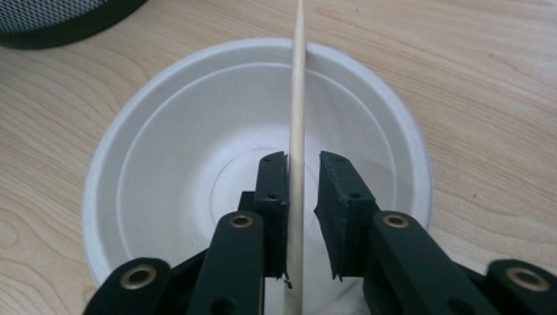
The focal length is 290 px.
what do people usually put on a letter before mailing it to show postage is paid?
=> a stamp
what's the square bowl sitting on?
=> it's round, and it's on a tabletop
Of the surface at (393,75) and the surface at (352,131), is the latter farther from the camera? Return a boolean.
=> False
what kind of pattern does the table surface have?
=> it has a light wood grain pattern.
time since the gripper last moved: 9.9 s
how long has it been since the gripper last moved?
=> it's been 9.9 s since the gripper last moved.
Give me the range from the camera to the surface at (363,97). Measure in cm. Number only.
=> 12.8
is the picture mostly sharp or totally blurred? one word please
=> sharp
